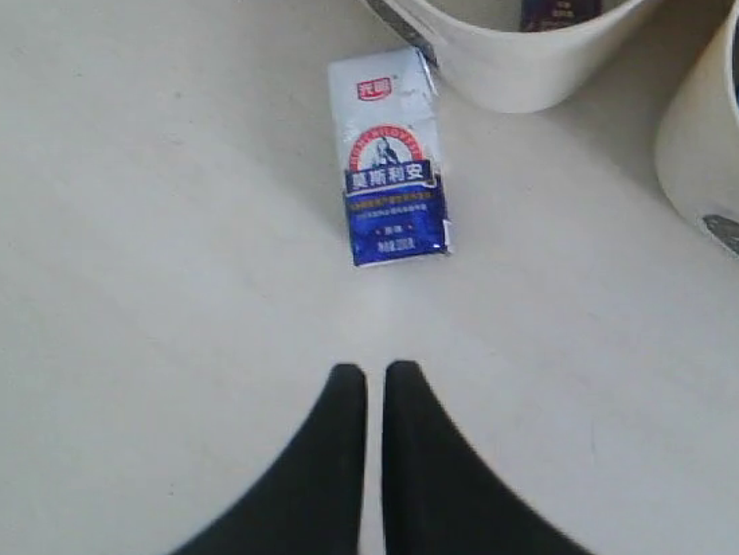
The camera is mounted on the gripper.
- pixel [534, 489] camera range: 342 millimeters
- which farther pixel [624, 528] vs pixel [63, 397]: Pixel [63, 397]
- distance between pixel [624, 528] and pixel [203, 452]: 222 millimeters
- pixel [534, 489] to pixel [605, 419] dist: 50 millimeters
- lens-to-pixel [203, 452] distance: 379 millimeters
